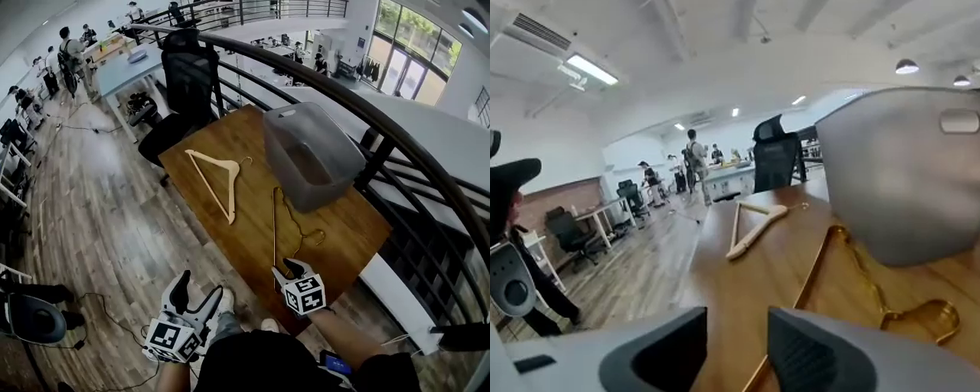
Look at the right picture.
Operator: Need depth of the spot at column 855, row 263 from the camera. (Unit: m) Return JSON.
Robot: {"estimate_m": 0.24}
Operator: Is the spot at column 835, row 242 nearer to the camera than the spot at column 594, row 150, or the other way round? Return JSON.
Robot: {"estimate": "spot at column 835, row 242"}
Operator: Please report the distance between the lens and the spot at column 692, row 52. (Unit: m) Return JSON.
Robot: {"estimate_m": 3.44}
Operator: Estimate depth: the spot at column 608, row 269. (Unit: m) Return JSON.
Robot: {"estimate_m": 2.07}
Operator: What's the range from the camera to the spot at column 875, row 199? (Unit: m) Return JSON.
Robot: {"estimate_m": 0.21}
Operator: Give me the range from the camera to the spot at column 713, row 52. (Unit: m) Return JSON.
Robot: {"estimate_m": 3.59}
